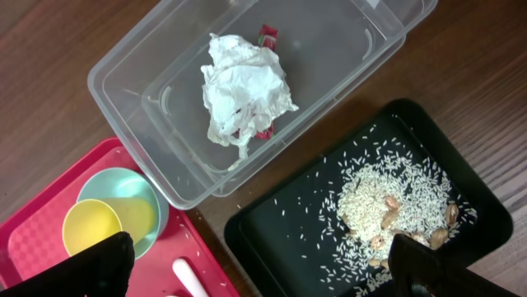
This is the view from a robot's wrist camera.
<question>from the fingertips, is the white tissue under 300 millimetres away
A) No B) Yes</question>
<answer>B</answer>
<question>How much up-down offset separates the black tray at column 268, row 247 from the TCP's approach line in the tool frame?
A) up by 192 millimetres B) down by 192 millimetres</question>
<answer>B</answer>
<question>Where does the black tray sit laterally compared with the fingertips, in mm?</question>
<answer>right by 8 millimetres</answer>
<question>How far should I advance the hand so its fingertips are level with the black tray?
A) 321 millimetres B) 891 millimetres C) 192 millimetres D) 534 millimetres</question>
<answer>C</answer>
